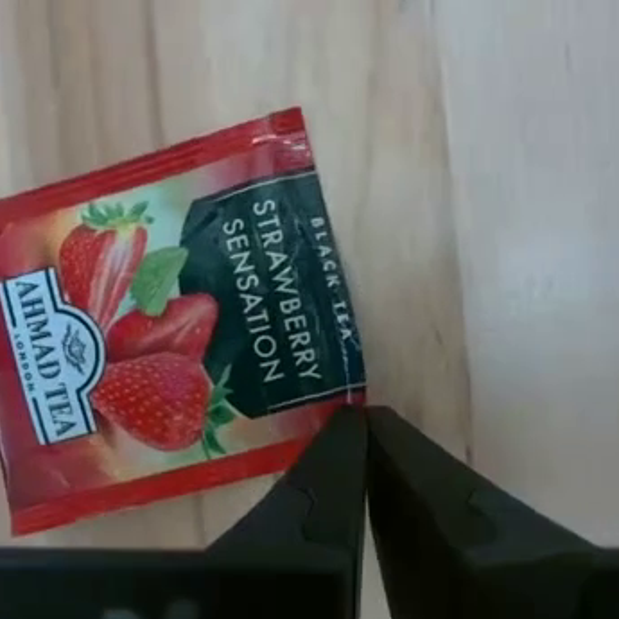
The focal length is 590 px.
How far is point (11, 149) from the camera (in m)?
0.099
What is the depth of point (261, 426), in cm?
9.4
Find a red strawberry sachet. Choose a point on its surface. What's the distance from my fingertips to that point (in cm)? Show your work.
Where the fingertips would meet: pixel (365, 426), depth ~ 10.9 cm
Red strawberry sachet: pixel (151, 289), depth ~ 9.5 cm
Forward = object depth - fingertip depth = 9.5 - 10.9 = -1.4 cm
Right of the fingertips ~ -3.6 cm
Down from the fingertips ~ -2.5 cm
Straight-line distance = sqrt(forward**2 + right**2 + down**2) = sqrt((-1.4)**2 + (-3.6)**2 + (-2.5)**2) = 4.6 cm
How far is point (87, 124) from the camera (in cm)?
9.7
